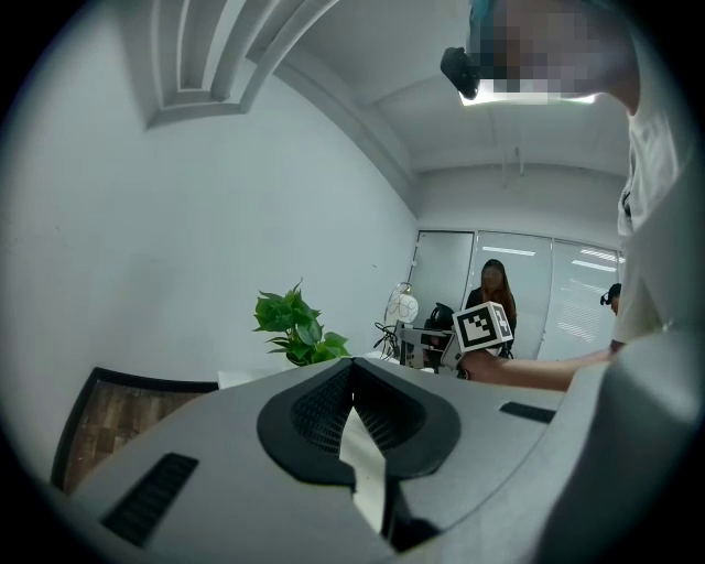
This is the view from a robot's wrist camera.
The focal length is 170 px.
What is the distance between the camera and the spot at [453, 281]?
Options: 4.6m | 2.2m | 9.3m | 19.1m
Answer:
2.2m
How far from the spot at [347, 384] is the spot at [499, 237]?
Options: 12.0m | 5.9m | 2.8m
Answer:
2.8m
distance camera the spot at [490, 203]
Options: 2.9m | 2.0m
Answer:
2.0m
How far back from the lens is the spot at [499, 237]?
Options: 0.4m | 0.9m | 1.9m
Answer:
1.9m
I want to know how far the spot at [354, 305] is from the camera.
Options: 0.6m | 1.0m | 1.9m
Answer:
1.9m
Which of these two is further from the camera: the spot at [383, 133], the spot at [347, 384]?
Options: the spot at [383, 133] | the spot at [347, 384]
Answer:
the spot at [383, 133]
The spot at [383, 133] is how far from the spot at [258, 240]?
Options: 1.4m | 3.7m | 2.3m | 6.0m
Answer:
2.3m
